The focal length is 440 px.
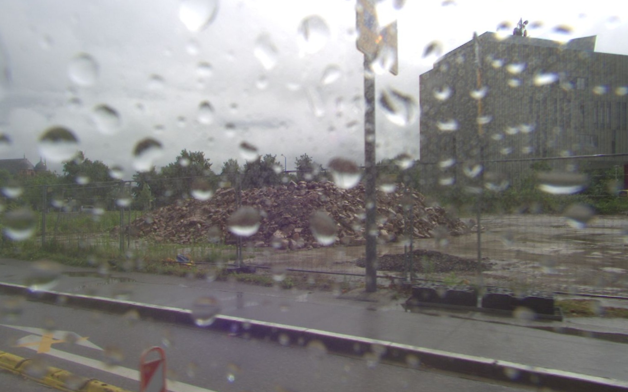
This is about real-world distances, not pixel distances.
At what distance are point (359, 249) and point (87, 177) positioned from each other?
6597cm

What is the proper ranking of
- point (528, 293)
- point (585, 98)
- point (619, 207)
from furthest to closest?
point (585, 98)
point (619, 207)
point (528, 293)

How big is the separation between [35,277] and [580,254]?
1371 cm

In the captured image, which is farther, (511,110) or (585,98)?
(585,98)

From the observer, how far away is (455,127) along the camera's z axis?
73.8m

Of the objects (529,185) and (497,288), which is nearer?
(497,288)

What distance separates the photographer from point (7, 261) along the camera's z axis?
11.6 meters

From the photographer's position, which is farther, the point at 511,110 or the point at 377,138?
the point at 511,110

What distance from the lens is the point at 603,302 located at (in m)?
6.73

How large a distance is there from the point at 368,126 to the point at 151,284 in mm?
5039

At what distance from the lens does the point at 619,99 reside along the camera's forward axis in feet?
247

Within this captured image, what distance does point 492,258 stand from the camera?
1185cm

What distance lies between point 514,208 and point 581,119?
3805 cm

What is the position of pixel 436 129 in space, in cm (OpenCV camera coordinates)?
(2102, -1096, 7887)

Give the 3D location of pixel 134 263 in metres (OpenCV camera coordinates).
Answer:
(-4.21, 1.54, 10.08)

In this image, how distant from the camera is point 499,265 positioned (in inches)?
408

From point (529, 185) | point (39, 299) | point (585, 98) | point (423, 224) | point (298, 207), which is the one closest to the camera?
point (39, 299)

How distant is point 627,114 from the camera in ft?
248

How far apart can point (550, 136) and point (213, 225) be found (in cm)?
6757

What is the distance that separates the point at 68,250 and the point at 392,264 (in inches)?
341

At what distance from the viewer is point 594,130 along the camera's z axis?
7320cm

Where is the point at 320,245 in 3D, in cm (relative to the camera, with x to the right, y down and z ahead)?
(20, 158, 1453)

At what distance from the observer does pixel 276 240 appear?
48.9ft
